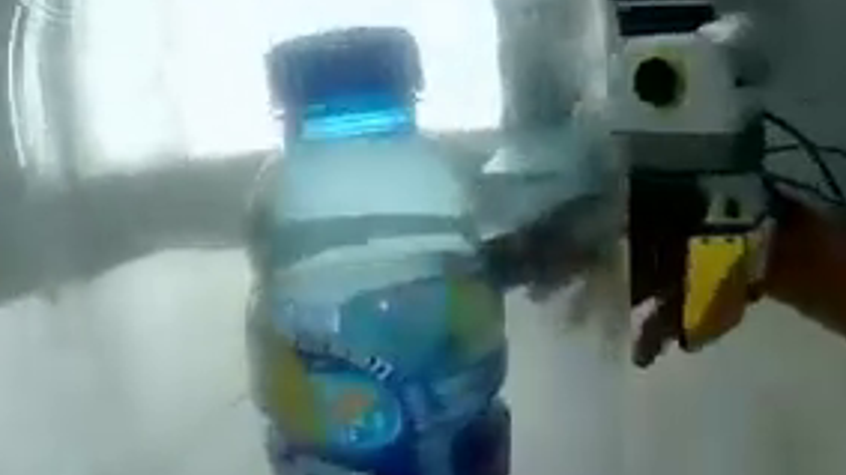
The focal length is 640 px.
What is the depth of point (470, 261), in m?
0.15
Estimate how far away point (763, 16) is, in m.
0.94
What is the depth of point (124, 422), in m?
0.46
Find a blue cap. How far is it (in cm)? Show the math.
Position in the image: (330, 67)
Opposite edges: (271, 72), (417, 59)
Apparent span = sqrt((417 - 271)^2 + (72 - 59)^2) = 147 px
Real span: about 3.5 cm
Distance from the camera = focal length * real span / apparent span = 640 * 3.5 / 147 = 15.2 cm
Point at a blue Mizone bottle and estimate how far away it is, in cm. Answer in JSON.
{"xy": [378, 339], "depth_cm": 14.1}
